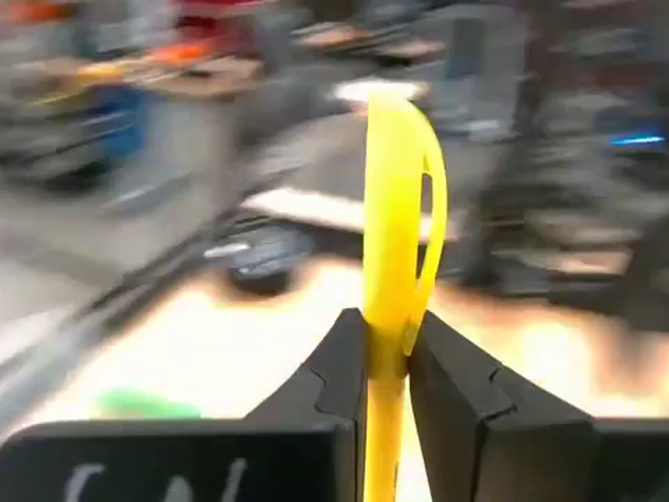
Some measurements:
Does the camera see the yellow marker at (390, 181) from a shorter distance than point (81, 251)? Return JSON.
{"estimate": true}
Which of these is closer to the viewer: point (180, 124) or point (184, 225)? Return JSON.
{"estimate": "point (184, 225)"}
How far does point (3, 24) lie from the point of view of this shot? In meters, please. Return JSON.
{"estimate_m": 2.53}
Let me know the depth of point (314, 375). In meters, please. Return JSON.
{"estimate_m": 0.07}
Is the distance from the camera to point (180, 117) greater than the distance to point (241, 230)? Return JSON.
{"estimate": true}
